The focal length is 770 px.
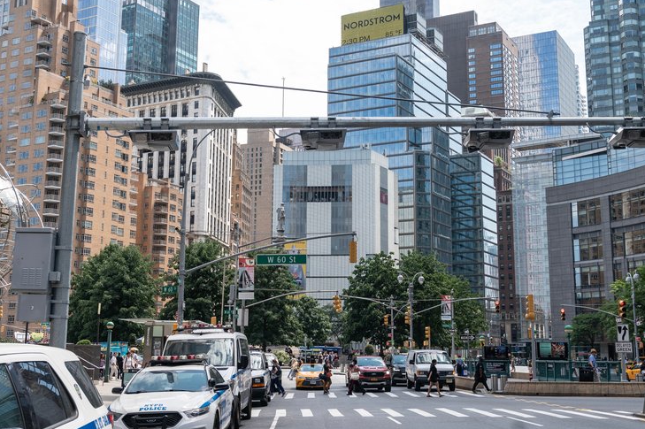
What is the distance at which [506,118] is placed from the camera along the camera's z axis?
16.7 metres

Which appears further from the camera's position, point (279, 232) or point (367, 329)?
point (367, 329)

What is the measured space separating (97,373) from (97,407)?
3903cm

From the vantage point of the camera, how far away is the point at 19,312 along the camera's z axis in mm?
13085

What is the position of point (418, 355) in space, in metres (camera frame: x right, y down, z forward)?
(5.33, 7.76, 42.96)

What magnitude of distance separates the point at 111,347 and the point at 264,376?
36.0 m

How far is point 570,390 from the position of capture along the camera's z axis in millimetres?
37318

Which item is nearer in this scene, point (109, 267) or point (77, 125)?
point (77, 125)

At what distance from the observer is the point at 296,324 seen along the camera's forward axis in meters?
74.8

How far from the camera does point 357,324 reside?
79751 millimetres

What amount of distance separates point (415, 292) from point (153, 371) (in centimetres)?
6594

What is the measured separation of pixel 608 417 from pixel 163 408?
14.8 meters

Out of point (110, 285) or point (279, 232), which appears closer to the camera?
point (279, 232)

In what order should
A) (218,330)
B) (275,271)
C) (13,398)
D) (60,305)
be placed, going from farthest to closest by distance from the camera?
1. (275,271)
2. (218,330)
3. (60,305)
4. (13,398)

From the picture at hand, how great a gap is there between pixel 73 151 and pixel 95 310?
2448 inches

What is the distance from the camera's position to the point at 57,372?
20.6 feet

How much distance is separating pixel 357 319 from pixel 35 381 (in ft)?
247

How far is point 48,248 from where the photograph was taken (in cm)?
1377

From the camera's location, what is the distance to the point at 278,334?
236ft

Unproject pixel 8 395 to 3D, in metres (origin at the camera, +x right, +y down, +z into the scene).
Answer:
(-2.10, 1.21, 5.22)

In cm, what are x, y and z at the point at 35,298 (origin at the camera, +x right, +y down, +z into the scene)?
(-501, 147, 1361)

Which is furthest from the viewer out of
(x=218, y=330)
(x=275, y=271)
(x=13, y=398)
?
(x=275, y=271)

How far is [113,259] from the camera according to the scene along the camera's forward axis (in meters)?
75.9
